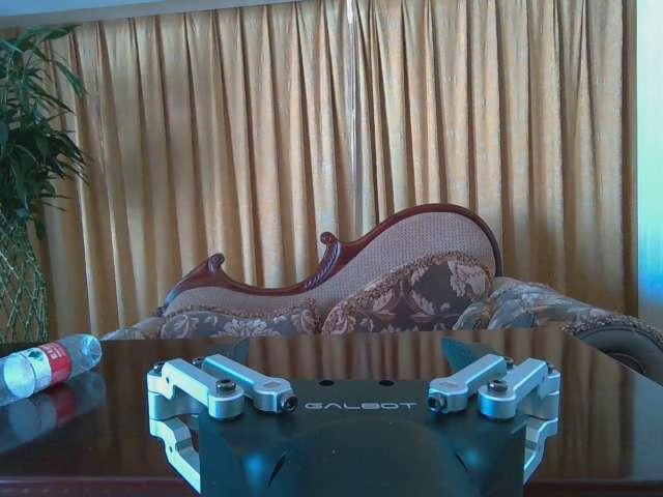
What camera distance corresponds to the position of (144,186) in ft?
8.476

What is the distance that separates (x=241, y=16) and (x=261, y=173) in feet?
3.154

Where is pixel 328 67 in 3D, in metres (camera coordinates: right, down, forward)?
(0.011, -1.105, 2.432)

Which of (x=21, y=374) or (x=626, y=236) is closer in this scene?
(x=21, y=374)

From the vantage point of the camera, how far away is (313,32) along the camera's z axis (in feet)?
7.966

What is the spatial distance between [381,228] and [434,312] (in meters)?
0.514

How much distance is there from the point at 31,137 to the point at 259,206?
119.4 centimetres

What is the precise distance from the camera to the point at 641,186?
1961 mm

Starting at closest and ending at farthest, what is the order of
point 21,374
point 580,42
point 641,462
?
point 641,462
point 21,374
point 580,42

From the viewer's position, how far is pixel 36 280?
2.035 metres

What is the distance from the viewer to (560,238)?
2.403 meters

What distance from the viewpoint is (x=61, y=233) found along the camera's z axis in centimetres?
263.1

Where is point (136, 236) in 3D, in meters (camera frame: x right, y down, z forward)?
(-1.236, -0.094, 2.616)

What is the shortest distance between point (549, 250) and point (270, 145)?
180.3cm

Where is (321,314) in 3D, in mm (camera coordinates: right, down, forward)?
(-25, 288, 1853)

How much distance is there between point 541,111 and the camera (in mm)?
2408

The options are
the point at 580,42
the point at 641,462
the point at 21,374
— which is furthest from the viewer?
the point at 580,42

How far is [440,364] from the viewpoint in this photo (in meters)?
0.613

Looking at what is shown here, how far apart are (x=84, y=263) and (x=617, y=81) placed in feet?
11.346

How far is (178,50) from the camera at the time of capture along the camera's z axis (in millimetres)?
2496

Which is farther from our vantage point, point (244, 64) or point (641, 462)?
point (244, 64)

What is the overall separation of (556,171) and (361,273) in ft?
4.672

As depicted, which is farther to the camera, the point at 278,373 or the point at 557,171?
the point at 557,171
